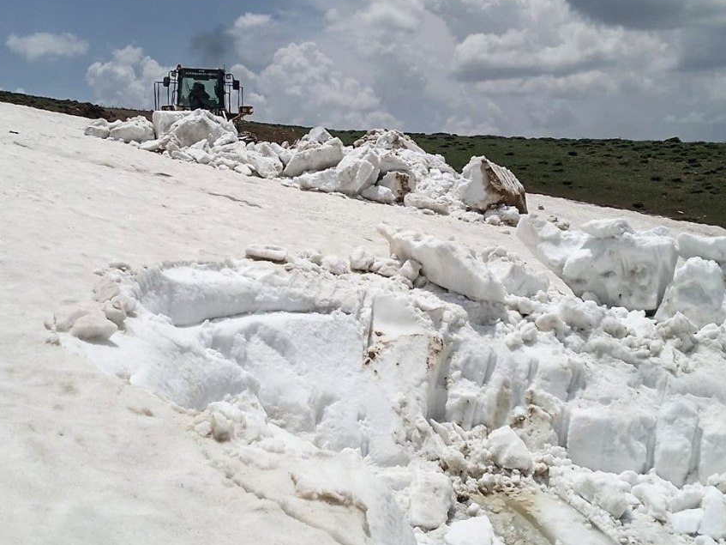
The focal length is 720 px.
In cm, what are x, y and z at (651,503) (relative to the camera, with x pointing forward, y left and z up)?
(547, -218, -174)

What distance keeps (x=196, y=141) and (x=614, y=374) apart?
12.1 metres

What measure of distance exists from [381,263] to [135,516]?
185 inches

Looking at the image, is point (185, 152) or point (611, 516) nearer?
point (611, 516)

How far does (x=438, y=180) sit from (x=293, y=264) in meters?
9.44

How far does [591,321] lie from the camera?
676cm

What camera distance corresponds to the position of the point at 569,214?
708 inches

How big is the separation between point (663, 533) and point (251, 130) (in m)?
25.7

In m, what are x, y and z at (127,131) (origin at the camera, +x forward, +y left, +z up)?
(16.58, 5.39, 3.22)

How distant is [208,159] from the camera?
586 inches

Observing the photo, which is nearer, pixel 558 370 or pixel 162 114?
pixel 558 370

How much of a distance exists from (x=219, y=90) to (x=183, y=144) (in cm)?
800

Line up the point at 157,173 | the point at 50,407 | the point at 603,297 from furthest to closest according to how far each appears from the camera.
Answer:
the point at 157,173
the point at 603,297
the point at 50,407

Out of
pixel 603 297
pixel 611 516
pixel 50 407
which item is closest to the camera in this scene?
pixel 50 407

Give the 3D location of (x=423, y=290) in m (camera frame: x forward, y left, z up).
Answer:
(7.08, -0.59, -0.18)

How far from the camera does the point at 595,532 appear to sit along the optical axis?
506 cm

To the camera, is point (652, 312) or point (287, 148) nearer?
point (652, 312)

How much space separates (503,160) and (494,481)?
2610 cm

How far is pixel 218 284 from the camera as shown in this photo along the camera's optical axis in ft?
19.8

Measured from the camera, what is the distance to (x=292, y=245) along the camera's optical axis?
8.06 meters

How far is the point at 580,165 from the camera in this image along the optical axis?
2815 cm

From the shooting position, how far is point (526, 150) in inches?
1298

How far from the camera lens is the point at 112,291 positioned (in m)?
5.05
